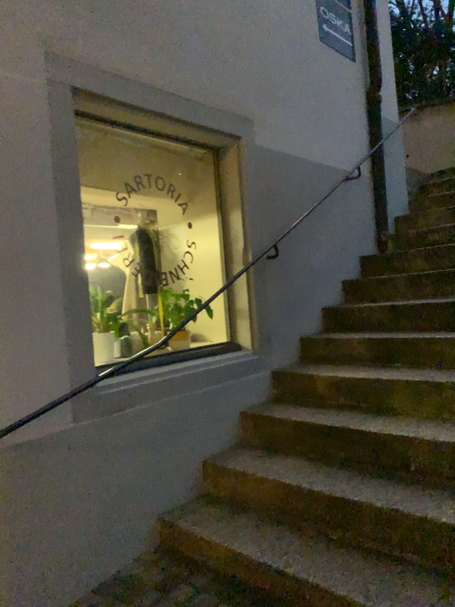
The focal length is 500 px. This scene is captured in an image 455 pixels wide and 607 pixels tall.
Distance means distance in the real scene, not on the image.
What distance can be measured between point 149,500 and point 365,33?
411cm

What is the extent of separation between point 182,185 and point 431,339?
69.4 inches

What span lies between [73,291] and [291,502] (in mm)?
1277

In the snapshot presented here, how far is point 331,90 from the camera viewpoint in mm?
3883

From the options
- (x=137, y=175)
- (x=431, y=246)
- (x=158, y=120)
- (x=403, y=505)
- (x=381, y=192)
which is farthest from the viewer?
(x=381, y=192)

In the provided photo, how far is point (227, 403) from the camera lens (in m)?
2.79

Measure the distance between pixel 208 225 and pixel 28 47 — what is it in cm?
154

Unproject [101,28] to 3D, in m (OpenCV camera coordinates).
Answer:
(-0.56, -1.20, 2.26)

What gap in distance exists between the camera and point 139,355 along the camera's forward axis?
2.47 m

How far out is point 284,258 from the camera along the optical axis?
3264 mm

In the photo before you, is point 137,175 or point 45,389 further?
point 137,175

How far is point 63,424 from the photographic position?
2.01 meters

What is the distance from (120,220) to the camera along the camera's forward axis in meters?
3.71

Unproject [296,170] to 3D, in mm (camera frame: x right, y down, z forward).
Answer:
(473, -855, 3424)

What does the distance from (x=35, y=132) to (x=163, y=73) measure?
85 centimetres

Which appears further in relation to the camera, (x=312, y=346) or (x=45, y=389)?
(x=312, y=346)

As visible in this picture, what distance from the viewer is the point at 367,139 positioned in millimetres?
4348

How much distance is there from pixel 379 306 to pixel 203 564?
6.38 ft

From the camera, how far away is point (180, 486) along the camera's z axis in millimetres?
2482

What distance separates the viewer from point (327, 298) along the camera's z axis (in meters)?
3.63

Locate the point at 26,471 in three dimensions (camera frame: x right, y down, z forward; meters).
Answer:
(-0.75, 0.66, 1.89)

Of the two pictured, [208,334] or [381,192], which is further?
[381,192]

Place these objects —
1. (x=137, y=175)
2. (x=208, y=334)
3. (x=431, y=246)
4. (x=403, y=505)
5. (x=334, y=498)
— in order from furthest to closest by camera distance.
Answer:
(x=431, y=246) → (x=208, y=334) → (x=137, y=175) → (x=334, y=498) → (x=403, y=505)
